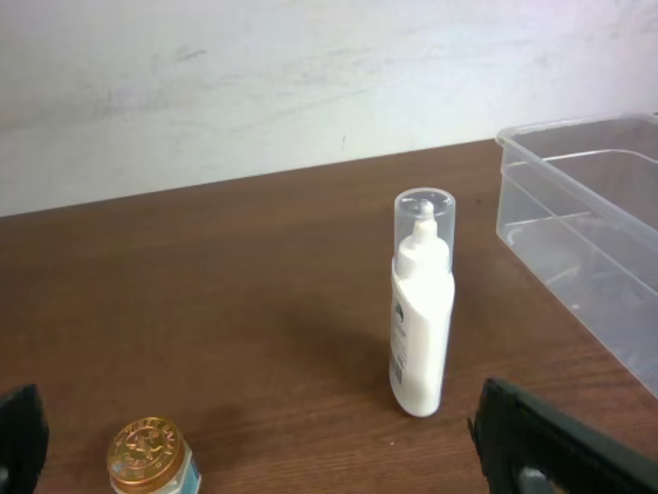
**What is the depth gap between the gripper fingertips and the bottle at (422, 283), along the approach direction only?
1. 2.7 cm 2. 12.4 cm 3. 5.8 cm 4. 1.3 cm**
2.

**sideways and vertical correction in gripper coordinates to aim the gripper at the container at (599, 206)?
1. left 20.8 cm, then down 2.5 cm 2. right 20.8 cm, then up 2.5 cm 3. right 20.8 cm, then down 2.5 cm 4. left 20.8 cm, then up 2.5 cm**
3.

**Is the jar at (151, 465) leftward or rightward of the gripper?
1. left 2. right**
1.

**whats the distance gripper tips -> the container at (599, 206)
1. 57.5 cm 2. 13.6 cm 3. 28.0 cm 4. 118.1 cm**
3.

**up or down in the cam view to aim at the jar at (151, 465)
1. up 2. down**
2.

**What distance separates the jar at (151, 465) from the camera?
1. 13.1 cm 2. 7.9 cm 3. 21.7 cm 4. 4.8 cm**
3.

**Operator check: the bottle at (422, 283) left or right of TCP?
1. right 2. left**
1.

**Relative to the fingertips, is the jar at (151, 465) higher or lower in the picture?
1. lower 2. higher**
1.

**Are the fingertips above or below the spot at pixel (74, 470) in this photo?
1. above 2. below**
1.

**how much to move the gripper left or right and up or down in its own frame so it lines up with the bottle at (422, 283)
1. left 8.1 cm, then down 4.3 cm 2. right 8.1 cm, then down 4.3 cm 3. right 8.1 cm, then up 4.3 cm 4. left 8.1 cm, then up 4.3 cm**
2.

